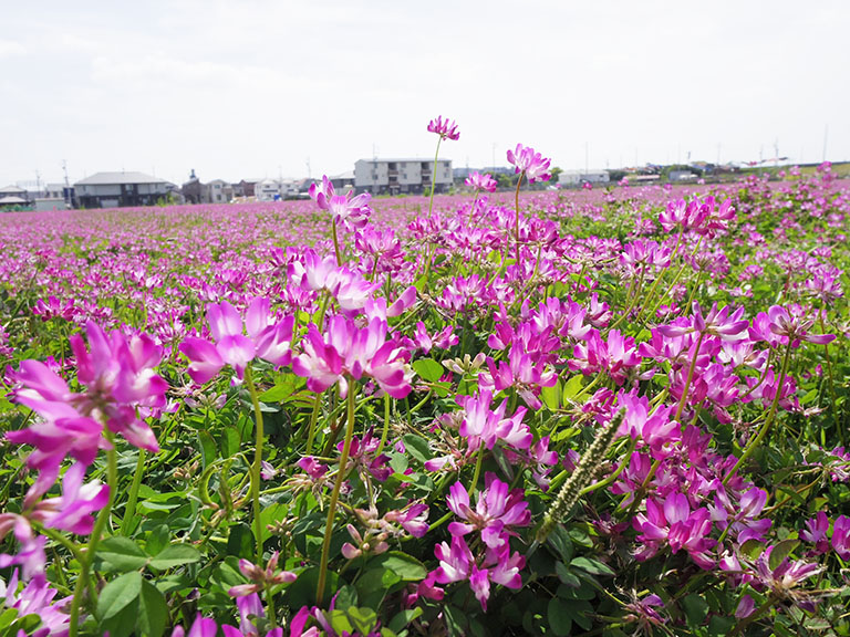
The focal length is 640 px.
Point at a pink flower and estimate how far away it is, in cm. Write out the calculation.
Position in the image: (352, 357)
Endpoints: (303, 350), (404, 365)
Size in pixels = sqrt((404 - 303)**2 + (365 - 350)**2) = 102 px
Physical size ~ 3.3 cm
Depth = focal length * physical size / size in pixels = 640 * 3.3 / 102 = 20.7 cm
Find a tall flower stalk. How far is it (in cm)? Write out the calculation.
Position in the image: (335, 493)
Endpoints: (318, 604), (355, 383)
Size in pixels = sqrt((355 - 318)**2 + (604 - 383)**2) = 224 px
Physical size ~ 7.4 cm
Depth = focal length * physical size / size in pixels = 640 * 7.4 / 224 = 21.1 cm
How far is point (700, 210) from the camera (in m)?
0.234
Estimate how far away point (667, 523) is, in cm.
21.7
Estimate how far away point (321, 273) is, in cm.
21.7
